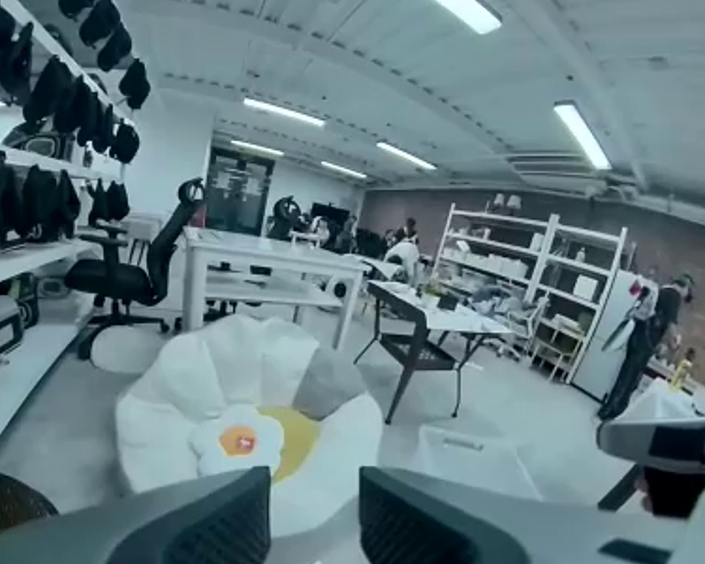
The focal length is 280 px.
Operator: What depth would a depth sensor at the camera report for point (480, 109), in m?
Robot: Point (480, 109) sits about 3.36 meters away.
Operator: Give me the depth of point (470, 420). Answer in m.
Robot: 1.71 meters.
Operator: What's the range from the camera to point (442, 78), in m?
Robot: That's 2.95 meters.
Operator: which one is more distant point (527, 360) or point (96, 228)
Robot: I think point (527, 360).
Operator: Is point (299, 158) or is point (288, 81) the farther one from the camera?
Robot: point (299, 158)
